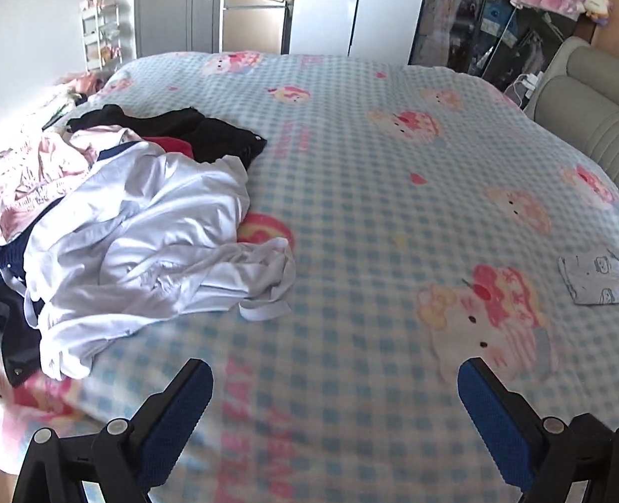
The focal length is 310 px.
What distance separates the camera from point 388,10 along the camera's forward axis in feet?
4.813

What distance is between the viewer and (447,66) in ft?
5.581

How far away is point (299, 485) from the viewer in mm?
199

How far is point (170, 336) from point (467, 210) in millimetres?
497

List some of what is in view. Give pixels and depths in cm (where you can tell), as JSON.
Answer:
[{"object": "blue-checked bedspread", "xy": [365, 168], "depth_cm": 54.7}, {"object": "small shelf", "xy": [101, 28]}, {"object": "crumpled white garment", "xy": [151, 243], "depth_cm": 31.3}]

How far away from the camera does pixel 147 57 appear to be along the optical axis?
1.027 m

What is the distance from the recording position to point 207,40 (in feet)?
6.805

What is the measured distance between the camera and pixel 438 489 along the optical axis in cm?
20.0

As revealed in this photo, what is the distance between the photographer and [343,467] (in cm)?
21.2

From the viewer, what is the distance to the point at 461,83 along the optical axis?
92.4 centimetres

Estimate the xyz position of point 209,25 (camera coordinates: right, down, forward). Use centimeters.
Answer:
(-86.8, -189.8, 198.5)

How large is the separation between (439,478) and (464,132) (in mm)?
840

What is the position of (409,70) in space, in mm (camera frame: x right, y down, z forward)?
(362, -700, 990)

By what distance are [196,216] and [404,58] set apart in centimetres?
197.8

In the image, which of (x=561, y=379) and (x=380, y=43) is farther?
(x=380, y=43)

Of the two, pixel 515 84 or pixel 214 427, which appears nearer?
pixel 214 427

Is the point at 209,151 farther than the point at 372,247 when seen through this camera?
Yes

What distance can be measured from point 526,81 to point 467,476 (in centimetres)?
170.4
